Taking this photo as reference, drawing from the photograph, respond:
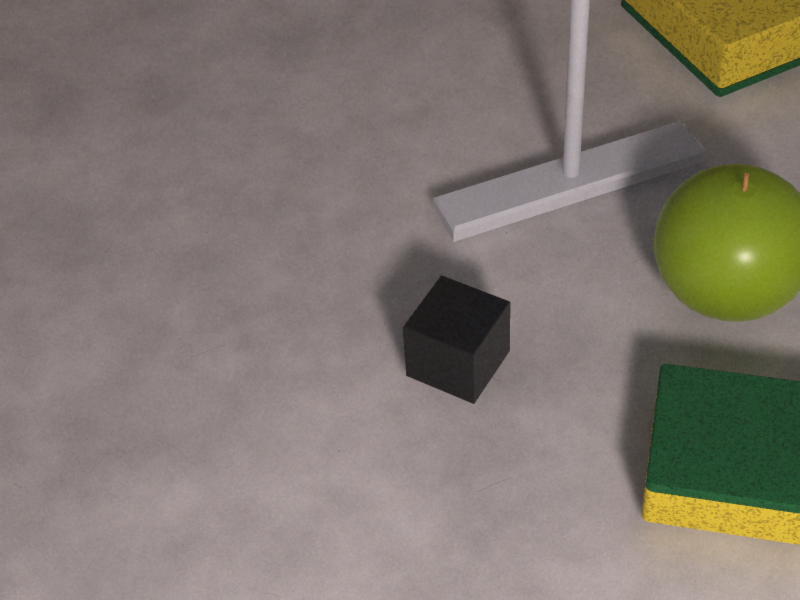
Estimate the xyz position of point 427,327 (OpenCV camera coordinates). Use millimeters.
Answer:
(14, 14, 714)

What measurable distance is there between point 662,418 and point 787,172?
0.738 feet

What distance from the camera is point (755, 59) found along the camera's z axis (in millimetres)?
869

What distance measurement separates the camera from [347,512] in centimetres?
69.0

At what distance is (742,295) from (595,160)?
0.497 ft

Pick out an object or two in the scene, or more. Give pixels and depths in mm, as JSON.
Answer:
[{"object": "cube", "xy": [457, 338], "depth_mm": 708}]

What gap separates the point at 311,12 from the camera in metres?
0.96

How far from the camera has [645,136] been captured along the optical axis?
841mm

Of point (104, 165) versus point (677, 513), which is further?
point (104, 165)

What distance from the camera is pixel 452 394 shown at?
734mm

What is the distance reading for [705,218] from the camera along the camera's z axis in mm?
712

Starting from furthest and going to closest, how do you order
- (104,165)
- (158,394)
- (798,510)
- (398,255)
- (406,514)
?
1. (104,165)
2. (398,255)
3. (158,394)
4. (406,514)
5. (798,510)

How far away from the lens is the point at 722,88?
876 mm

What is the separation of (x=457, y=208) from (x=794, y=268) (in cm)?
19.3

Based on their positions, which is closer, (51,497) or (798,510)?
(798,510)

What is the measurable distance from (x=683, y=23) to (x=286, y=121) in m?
0.25

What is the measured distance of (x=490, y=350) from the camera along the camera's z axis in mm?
722

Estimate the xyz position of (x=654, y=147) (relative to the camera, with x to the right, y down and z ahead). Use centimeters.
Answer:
(14.8, -8.9, 83.4)
